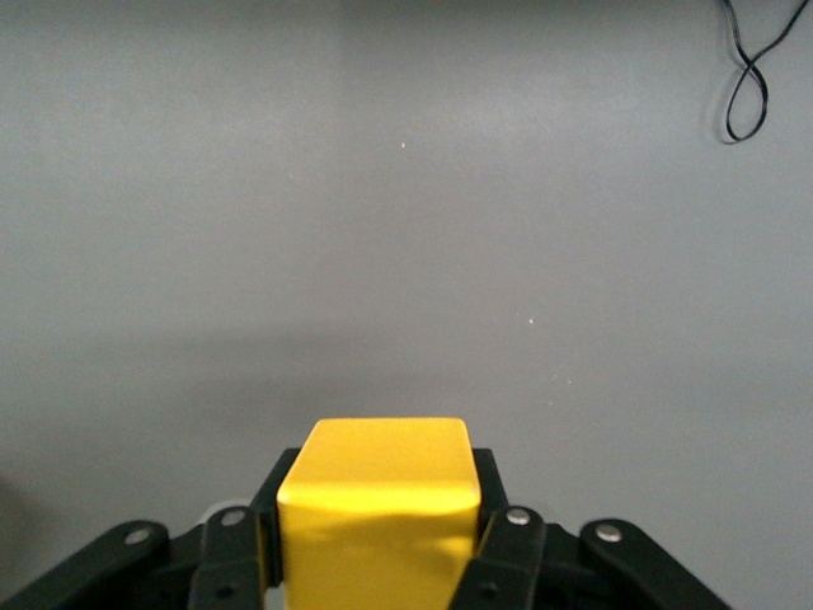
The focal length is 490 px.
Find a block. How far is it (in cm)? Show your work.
Position in the image: (377, 507)
Opposite edges: (278, 514), (479, 514)
Size in the image = 479 - 278 = 201 px
Real size ≈ 4.8 cm
Depth = focal length · real size / size in the image = 490 · 4.8 / 201 = 11.7 cm
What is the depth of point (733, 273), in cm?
53.0
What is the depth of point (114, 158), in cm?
51.4
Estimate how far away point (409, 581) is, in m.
0.119
